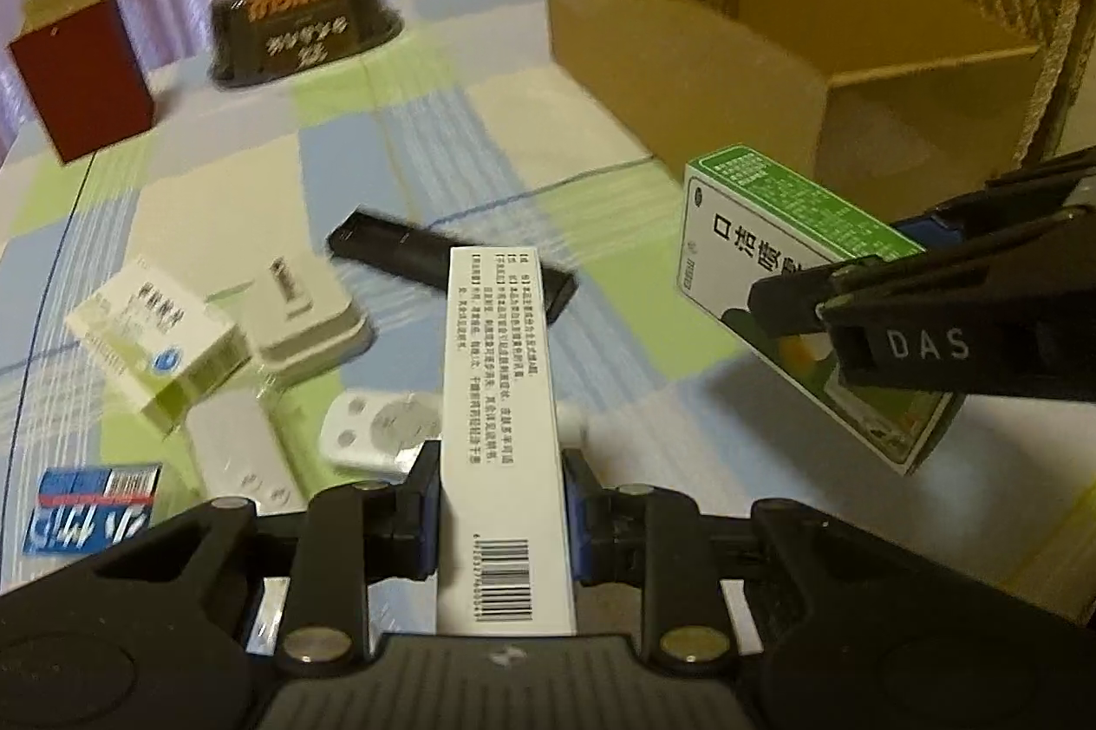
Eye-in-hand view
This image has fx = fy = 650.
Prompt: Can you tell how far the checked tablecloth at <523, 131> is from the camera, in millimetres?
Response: 472 millimetres

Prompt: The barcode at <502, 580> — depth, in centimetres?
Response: 11.3 centimetres

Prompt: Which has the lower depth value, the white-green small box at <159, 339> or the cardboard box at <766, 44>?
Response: the cardboard box

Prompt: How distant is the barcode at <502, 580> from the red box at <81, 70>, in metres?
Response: 0.600 metres

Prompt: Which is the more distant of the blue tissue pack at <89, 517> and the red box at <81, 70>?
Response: the red box

